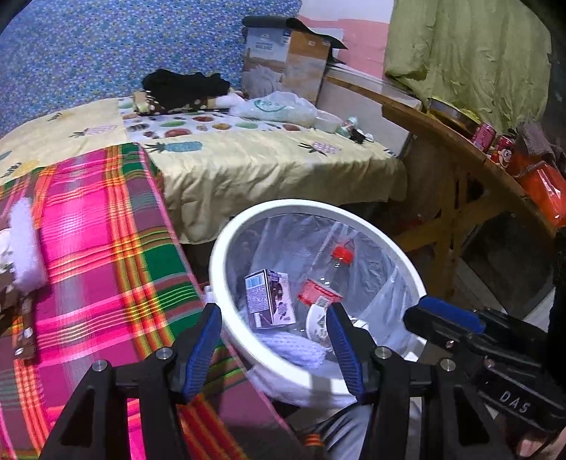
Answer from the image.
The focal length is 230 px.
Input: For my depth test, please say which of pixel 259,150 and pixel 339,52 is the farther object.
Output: Pixel 339,52.
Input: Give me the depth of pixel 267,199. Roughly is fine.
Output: About 63 cm.
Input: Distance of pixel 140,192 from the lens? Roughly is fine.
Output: About 25 cm.
